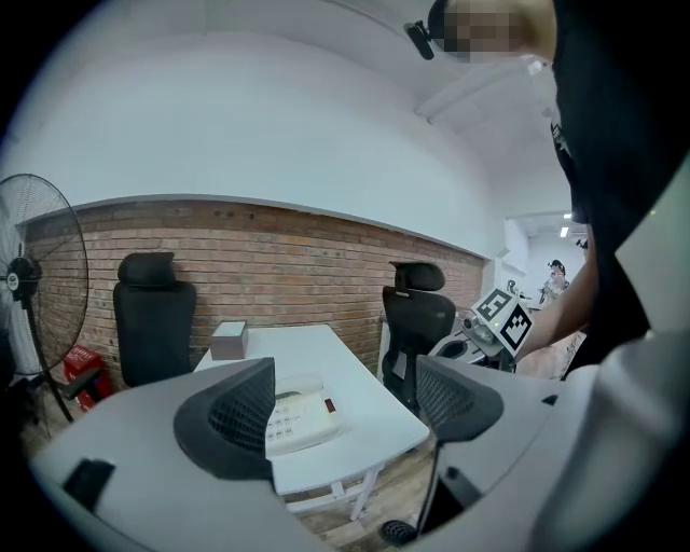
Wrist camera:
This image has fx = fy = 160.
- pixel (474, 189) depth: 173.7 cm
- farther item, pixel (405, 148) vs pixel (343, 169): pixel (405, 148)
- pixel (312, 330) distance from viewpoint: 90.2 cm
